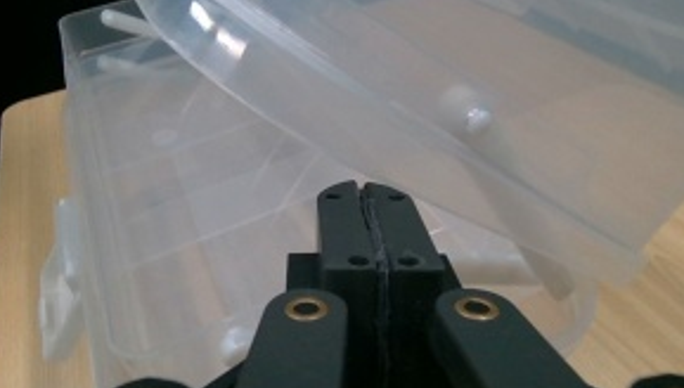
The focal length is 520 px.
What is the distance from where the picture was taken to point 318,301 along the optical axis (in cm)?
7.3

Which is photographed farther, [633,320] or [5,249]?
[5,249]

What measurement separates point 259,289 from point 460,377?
260 mm

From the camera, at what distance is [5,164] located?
47.5 cm

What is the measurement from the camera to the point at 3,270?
36.8cm

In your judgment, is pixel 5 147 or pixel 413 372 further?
pixel 5 147

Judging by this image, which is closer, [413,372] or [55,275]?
[413,372]

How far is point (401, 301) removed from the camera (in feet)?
0.264

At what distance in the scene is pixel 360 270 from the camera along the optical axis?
80mm

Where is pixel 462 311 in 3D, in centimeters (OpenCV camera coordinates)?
(1.7, 1.6, 7.2)

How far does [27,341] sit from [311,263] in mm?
309

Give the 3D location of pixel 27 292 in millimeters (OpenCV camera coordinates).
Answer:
(-222, 69, 351)

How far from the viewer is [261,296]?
0.309 m

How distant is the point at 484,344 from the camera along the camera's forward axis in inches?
2.53

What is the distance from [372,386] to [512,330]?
2.6 cm

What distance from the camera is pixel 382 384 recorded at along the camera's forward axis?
0.272 ft

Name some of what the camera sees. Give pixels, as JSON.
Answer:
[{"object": "raised lid", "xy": [479, 46]}]

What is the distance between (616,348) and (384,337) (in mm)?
264
